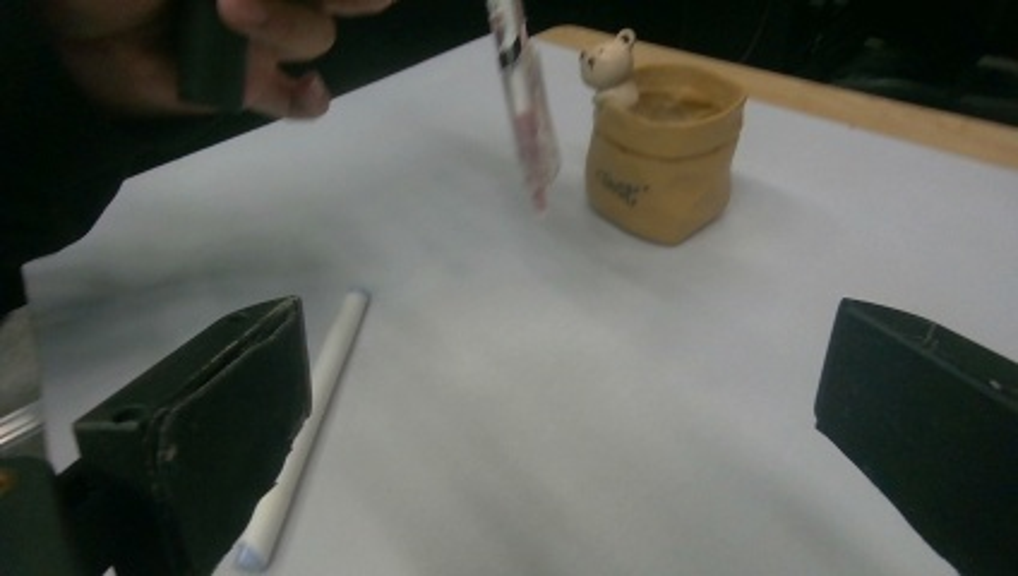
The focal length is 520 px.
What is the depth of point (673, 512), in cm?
19.3
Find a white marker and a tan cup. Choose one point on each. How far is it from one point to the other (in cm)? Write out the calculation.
White marker: at (255, 546), depth ≈ 19.3 cm
Tan cup: at (663, 140), depth ≈ 25.5 cm
Gap across the image ≈ 23.9 cm
Depth gap = 25.5 − 19.3 = 6.2 cm
Distance = √(gap across the image² + depth gap²) = √(23.9² + 6.2²) = 24.7 cm
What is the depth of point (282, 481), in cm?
21.5
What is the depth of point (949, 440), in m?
0.067
